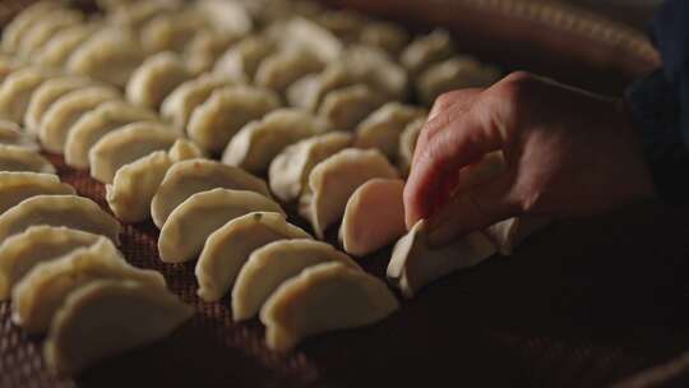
Query: Estimate depth: the dumpling @ [68, 280].
Result: About 55.8 cm.
